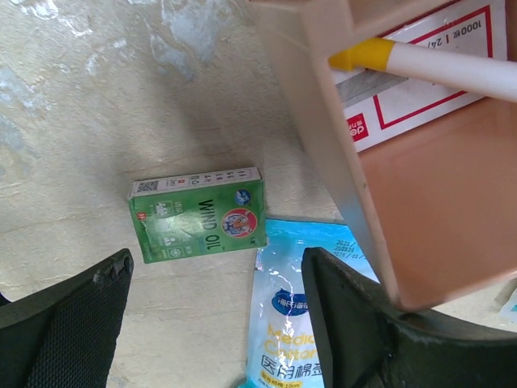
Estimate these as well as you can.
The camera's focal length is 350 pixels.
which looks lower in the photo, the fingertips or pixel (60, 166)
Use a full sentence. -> The fingertips are lower in the photo.
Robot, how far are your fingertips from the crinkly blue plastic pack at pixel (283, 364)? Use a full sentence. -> From the end effector fingertips to the crinkly blue plastic pack at pixel (283, 364) it is 0.093 m.
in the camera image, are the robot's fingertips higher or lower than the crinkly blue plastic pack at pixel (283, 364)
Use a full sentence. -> The robot's fingertips are higher in the camera image.
